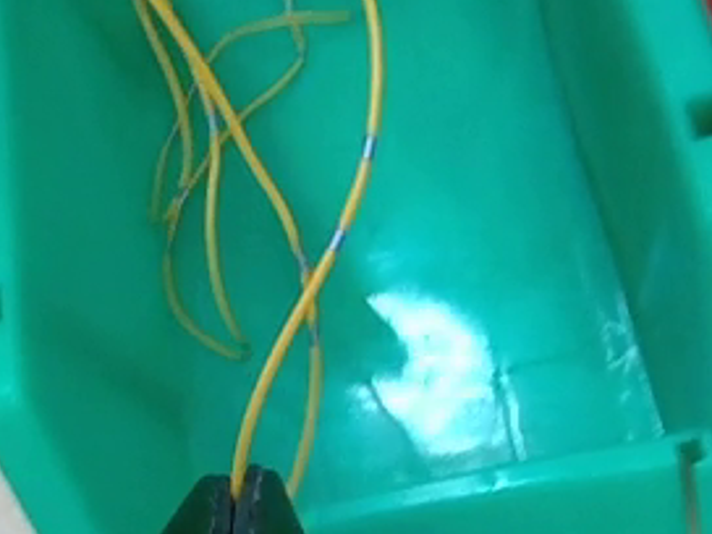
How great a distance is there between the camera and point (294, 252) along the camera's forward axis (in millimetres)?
238

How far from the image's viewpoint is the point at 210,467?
0.22 metres

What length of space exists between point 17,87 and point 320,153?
8.4cm

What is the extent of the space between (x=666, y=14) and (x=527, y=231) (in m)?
0.08

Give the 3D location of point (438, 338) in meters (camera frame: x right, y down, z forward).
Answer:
(0.017, 0.016, 0.224)

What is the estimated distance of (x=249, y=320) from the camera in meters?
0.23

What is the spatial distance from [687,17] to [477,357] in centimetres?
8.7

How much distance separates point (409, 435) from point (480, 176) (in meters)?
0.06

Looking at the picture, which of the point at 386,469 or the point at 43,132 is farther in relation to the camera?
the point at 386,469

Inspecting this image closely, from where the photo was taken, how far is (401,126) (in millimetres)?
246

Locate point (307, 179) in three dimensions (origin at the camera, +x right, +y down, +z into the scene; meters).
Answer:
(-0.012, -0.020, 0.246)

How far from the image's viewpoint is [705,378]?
0.524 ft

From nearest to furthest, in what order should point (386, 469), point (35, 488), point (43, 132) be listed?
point (35, 488) < point (43, 132) < point (386, 469)

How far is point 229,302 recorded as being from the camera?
236mm

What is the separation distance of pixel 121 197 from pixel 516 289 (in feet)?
0.28

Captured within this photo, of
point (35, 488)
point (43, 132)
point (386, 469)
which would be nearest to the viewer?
point (35, 488)

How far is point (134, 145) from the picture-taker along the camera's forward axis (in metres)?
0.24

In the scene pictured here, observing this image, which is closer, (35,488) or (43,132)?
(35,488)

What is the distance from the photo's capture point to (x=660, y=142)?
0.520 feet

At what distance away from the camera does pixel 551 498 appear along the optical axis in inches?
6.51

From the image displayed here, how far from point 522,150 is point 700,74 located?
0.09 metres

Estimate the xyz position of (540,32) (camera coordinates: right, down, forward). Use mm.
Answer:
(42, -53, 248)
